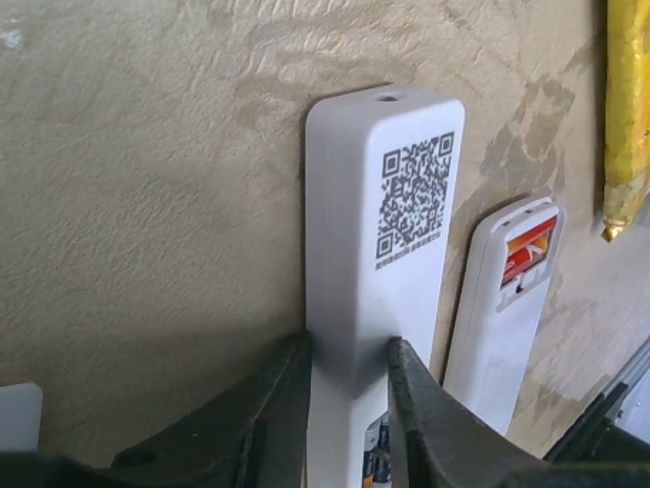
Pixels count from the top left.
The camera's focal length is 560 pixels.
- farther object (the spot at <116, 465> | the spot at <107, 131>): the spot at <107, 131>
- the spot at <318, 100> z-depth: 0.125 m
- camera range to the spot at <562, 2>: 0.187 m
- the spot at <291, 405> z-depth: 0.111 m
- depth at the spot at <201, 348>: 0.127 m
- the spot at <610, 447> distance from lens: 0.532 m
